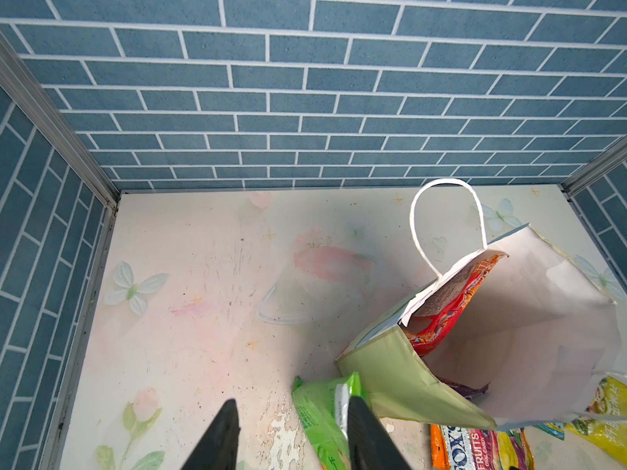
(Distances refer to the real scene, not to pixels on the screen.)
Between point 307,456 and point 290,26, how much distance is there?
603mm

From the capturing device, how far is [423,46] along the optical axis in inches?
17.37

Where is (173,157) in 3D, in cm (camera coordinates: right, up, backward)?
(-30.3, 15.5, -55.5)

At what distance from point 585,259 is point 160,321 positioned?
94.5cm

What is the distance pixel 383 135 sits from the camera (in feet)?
1.902

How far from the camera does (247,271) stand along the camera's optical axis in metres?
0.527

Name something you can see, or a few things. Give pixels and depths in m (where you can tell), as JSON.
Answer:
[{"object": "yellow shiny packet", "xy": [626, 428]}, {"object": "white paper bag", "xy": [536, 304], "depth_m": 0.354}, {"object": "red shiny packet", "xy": [450, 310], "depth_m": 0.328}, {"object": "orange packet", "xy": [475, 447], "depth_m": 0.400}]

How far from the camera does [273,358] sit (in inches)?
17.92

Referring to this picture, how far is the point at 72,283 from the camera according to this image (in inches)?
18.54

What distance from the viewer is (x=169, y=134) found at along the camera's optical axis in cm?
50.8

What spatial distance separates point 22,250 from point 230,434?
534mm

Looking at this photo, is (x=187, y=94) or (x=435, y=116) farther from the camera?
(x=435, y=116)

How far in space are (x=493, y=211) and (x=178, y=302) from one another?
755 mm

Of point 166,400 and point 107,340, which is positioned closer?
point 166,400

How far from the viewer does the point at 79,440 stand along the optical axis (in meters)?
0.359

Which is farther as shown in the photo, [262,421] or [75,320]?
[75,320]

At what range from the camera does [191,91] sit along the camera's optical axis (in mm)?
448

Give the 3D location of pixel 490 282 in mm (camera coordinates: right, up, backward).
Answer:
(251, -65, -396)
